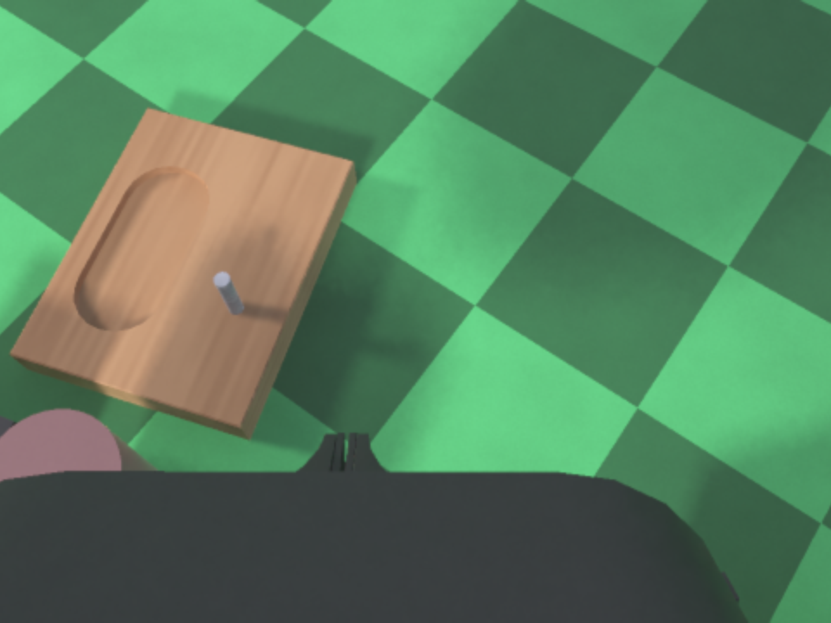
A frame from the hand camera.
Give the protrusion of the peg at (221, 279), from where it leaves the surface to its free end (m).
Approximately 0.02 m
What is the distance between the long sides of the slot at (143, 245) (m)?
Approximately 0.03 m
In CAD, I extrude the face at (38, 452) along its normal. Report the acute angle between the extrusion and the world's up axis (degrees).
Approximately 0°
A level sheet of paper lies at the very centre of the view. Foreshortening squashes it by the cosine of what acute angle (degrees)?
Approximately 25°
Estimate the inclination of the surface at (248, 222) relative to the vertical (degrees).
Approximately 90°
